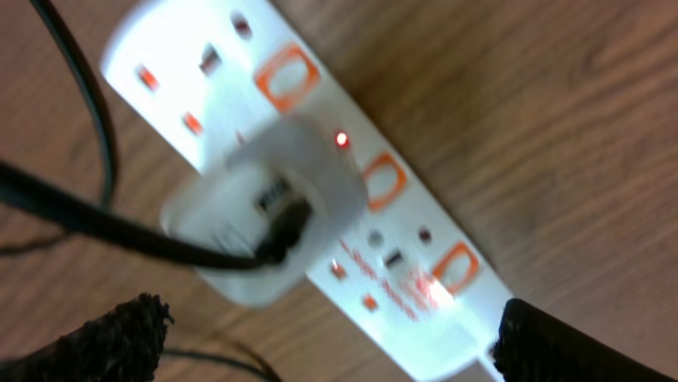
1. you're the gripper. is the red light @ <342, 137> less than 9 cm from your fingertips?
yes
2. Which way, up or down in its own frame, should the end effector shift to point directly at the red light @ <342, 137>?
up
